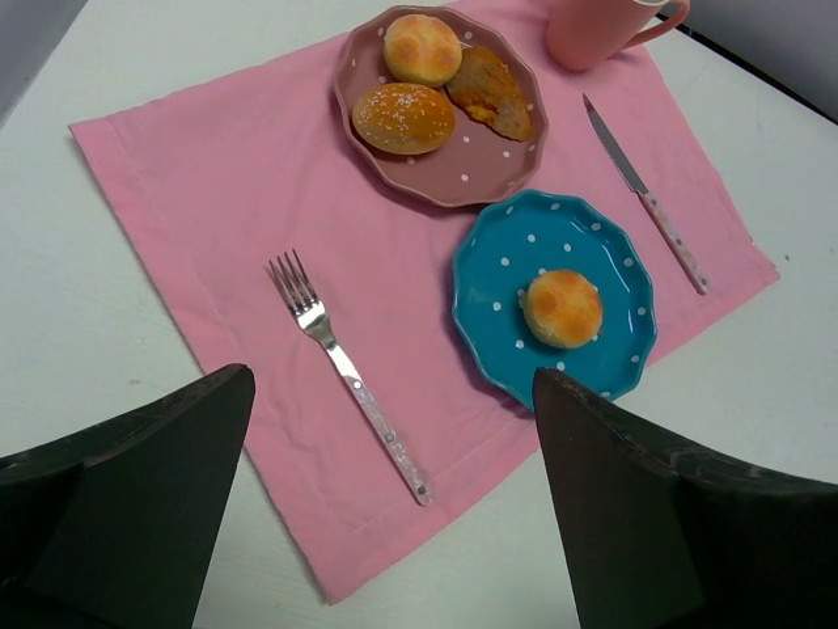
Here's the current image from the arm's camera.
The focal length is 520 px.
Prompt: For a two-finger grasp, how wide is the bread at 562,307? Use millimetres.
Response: 66 mm

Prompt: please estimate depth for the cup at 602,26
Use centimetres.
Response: 46 cm

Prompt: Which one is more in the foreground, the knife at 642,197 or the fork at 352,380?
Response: the fork

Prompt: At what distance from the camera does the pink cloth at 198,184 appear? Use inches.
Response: 15 in

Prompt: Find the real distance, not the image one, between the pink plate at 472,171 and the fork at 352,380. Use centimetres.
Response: 21 cm

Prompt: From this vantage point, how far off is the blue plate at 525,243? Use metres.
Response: 0.45 m

